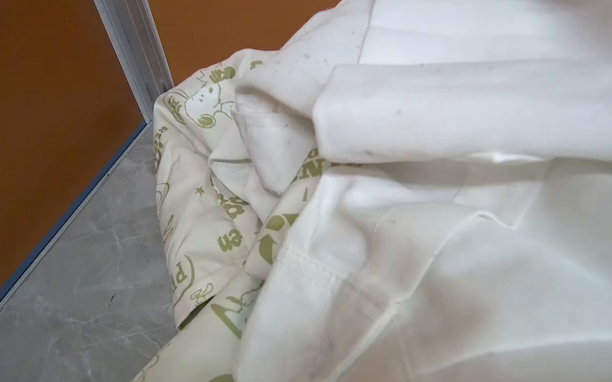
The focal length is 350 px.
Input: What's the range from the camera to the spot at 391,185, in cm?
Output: The spot at 391,185 sits about 12.0 cm away.
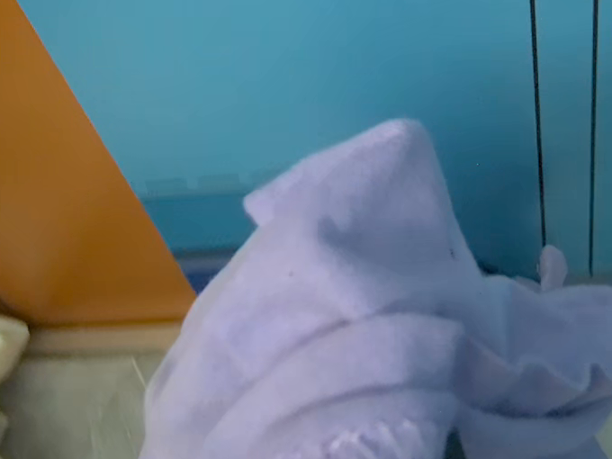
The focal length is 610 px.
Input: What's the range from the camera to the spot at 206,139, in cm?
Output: The spot at 206,139 sits about 46.5 cm away.
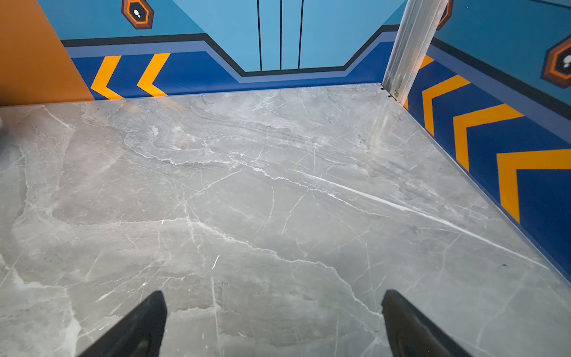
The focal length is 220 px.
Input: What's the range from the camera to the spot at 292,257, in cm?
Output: The spot at 292,257 sits about 19.1 cm away.
